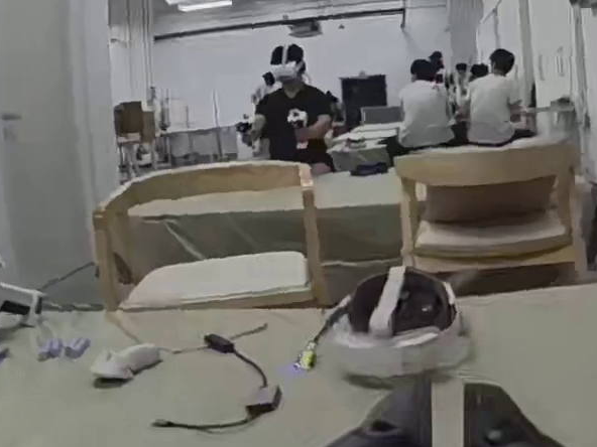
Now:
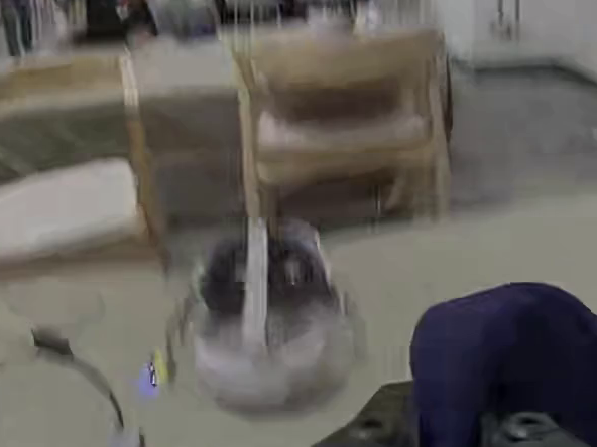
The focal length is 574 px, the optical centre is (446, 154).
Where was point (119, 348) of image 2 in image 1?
[275, 347]
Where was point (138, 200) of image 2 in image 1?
[308, 277]
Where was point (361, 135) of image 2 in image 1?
[507, 239]
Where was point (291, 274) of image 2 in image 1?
[424, 308]
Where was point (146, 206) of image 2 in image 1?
[315, 283]
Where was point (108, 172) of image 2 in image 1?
[283, 256]
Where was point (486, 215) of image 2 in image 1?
out of view
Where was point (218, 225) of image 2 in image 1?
hidden
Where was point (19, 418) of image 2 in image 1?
[181, 381]
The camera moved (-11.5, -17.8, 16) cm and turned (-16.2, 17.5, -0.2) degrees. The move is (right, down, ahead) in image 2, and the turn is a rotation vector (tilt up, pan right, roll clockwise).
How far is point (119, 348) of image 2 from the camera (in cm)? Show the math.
Match in image 1: (275, 347)
Lens distortion: too large to triangulate
Depth ≈ 65.0 cm
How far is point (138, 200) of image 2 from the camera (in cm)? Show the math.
Match in image 1: (308, 277)
Lens distortion: too large to triangulate
Depth ≈ 106.9 cm
